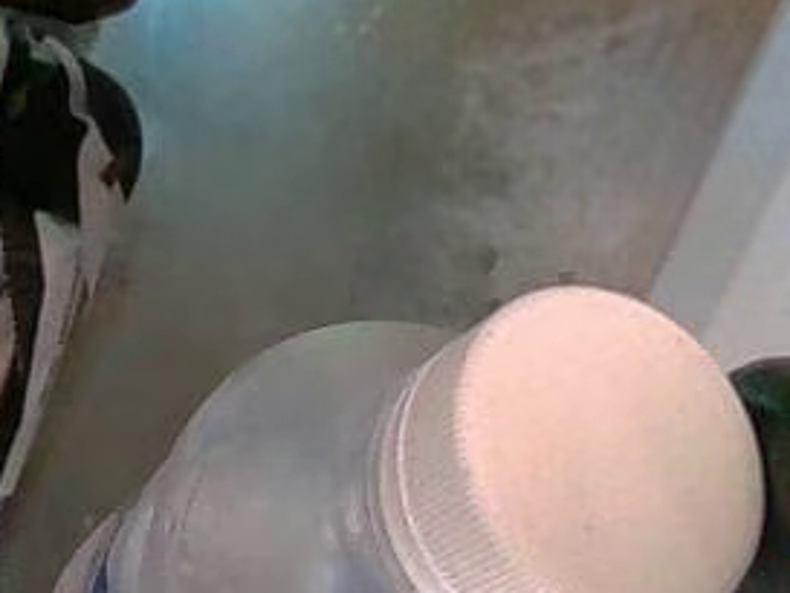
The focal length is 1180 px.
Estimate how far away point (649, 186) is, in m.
0.17
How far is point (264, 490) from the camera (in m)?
0.13
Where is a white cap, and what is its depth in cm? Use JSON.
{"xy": [568, 455], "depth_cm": 9.1}
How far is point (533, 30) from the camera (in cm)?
20.9
